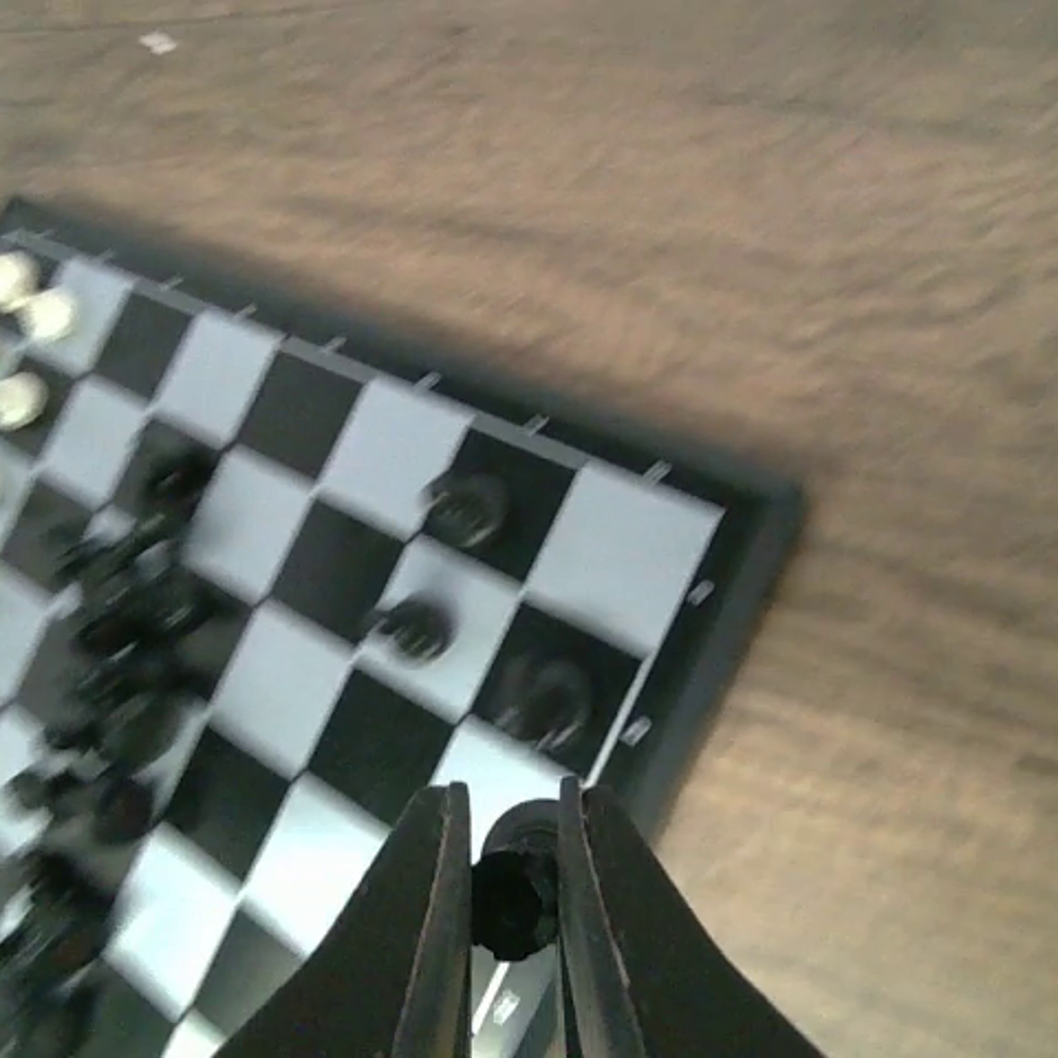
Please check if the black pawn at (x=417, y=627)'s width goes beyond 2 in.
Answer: no
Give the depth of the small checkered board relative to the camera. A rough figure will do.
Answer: Roughly 7 in.
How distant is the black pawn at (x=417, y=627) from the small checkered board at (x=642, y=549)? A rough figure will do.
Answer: About 2 in.
